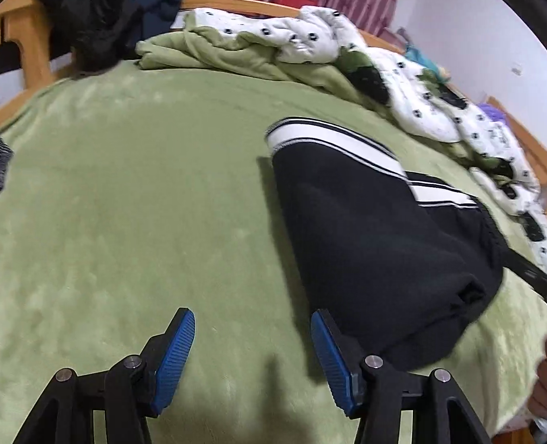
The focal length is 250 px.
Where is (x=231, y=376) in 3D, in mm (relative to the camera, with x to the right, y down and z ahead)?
(-27, 103, 141)

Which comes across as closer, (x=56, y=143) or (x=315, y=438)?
(x=315, y=438)

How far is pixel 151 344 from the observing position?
0.078 m

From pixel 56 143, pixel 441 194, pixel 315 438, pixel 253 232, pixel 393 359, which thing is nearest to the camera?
pixel 315 438

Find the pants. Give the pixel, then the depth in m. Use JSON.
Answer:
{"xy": [370, 228], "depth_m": 0.207}

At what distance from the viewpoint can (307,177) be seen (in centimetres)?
23.1

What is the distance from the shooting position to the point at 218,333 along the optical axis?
0.160 m

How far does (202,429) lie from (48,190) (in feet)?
0.990

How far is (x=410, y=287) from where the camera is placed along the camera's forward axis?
174 millimetres

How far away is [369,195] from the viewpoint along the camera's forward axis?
0.785 ft

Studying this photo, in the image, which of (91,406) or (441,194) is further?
(441,194)

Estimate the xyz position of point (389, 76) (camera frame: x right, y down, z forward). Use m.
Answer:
(0.366, -0.462, 0.616)

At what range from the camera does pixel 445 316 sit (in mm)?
180

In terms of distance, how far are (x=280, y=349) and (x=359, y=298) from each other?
0.068m

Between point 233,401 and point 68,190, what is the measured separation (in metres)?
0.277

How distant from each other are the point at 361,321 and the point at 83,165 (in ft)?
1.144

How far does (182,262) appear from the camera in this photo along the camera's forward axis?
192mm

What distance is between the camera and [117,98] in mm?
393
